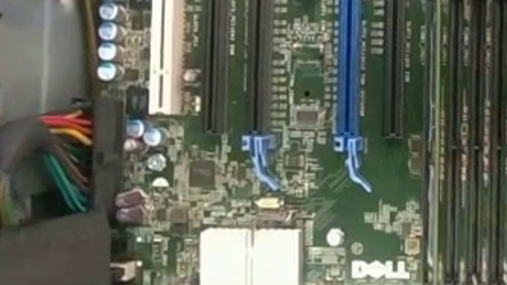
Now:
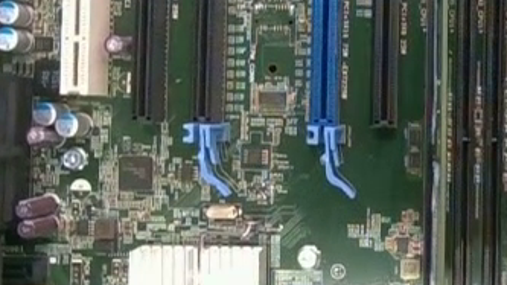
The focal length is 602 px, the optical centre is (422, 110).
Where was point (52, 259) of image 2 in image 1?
[138, 239]
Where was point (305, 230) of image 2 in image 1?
[332, 217]
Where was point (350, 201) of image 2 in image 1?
[367, 195]
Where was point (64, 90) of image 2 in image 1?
[152, 111]
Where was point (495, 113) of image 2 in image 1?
[477, 127]
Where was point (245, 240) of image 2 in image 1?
[287, 224]
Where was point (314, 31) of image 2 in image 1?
[339, 64]
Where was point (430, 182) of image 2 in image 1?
[427, 180]
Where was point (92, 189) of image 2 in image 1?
[169, 185]
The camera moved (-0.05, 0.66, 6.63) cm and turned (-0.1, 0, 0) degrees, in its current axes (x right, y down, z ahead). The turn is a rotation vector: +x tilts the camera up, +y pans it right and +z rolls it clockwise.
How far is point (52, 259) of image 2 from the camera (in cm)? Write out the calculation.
In image 1: (138, 239)
Lens distortion: small
Corrected for the turn = (138, 239) rotated by (0.1, 0, 0) degrees = (138, 238)
Disparity in x = 138 - 52 = 86 px
Pixels from centre = 138 - 422 = -284 px
Depth = (focal length * move right - pixels from centre * move ahead) / disparity = (602 * (-0.05) - (-284) * 6.63) / 86 = (-30.1 - (-1882.92)) / 86 = 1852.82 / 86 = 21.5 cm
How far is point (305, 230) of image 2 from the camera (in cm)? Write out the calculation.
In image 1: (332, 217)
Lens distortion: small
Corrected for the turn = (332, 217) rotated by (0.1, 0, 0) degrees = (332, 216)
Disparity in x = 332 - 305 = 27 px
Pixels from centre = 332 - 422 = -90 px
Depth = (focal length * move right - pixels from centre * move ahead) / disparity = (602 * (-0.05) - (-90) * 6.63) / 27 = (-30.1 - (-596.7)) / 27 = 566.6 / 27 = 21.0 cm
